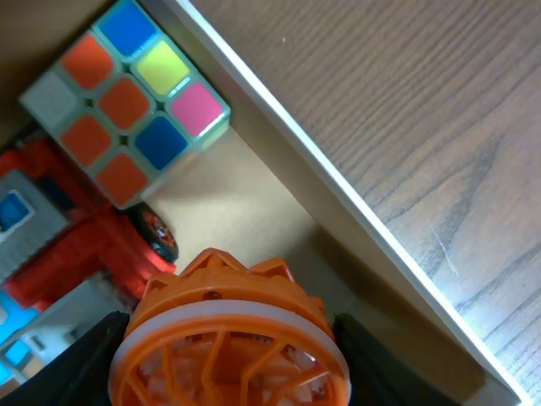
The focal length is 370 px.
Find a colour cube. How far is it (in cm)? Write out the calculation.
Position in the image: (123, 100)
Edges: (72, 46), (181, 164)
Apparent span = sqrt((181 - 72)^2 + (164 - 46)^2) = 161 px
True span ≈ 5.7 cm
Distance from the camera = focal length * true span / apparent span = 370 * 5.7 / 161 = 13.1 cm
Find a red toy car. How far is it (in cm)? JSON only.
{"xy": [33, 257], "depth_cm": 12.5}
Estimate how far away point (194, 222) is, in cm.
19.4
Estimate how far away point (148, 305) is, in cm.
8.1
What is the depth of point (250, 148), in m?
0.190
